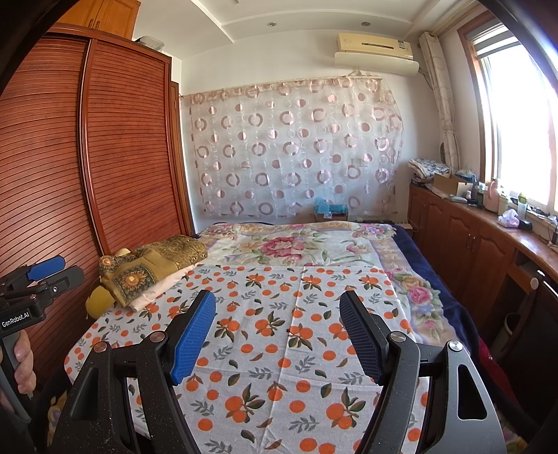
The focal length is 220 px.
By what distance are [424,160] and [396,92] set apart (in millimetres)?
752

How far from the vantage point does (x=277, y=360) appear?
1.014 ft

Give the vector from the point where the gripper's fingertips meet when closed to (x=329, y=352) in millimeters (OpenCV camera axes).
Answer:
(84, 155, 187)

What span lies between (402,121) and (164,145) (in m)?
2.122

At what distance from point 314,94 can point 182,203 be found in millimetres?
1567

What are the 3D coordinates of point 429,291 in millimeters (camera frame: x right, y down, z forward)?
(650, 229, 746)

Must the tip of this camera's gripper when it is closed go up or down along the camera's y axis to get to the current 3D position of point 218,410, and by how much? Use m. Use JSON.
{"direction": "down", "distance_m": 0.205}

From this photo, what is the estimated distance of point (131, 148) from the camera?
34.58 inches

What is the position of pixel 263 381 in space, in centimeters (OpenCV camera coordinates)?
(-2.4, 21.4, 27.2)

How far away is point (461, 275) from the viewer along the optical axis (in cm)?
107.7

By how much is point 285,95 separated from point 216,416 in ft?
7.445

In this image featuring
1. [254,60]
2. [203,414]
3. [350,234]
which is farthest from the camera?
[254,60]

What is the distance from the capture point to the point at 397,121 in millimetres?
1686

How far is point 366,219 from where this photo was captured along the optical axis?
6.695ft

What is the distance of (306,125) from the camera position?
1.877 meters

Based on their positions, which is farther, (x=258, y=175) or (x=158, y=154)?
(x=258, y=175)

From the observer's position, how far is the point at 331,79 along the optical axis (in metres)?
1.641

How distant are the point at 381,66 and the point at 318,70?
2.078 ft

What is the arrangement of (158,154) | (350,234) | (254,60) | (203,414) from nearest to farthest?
1. (203,414)
2. (158,154)
3. (350,234)
4. (254,60)

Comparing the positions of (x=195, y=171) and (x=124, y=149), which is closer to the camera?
(x=124, y=149)

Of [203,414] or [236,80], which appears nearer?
[203,414]

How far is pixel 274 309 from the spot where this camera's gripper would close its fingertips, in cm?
31.8

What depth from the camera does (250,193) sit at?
221.0cm

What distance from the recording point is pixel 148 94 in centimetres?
89.6

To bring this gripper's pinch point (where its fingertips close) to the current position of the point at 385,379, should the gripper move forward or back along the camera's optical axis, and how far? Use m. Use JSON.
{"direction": "back", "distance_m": 0.071}

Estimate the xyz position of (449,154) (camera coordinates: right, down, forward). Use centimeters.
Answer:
(158.4, -77.5, 142.3)

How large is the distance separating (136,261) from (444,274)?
6.080ft
